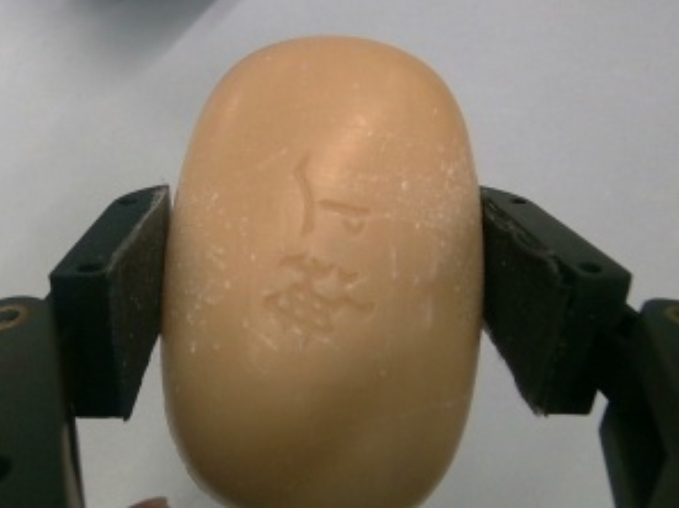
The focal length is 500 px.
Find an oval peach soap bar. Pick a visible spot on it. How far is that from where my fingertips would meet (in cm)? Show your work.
Where the fingertips would meet: pixel (307, 212), depth ≈ 10.8 cm
Oval peach soap bar: pixel (321, 330), depth ≈ 7.5 cm
Forward = object depth − fingertip depth = 7.5 − 10.8 = -3.3 cm
Right of the fingertips ≈ 0.1 cm
Down from the fingertips ≈ 1.9 cm
Total distance = √(forward² + right² + down²) = √((-3.3)² + 0.1² + 1.9²) = 3.8 cm
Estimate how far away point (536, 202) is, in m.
0.195
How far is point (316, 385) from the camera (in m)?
0.074
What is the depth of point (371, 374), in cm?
7.6
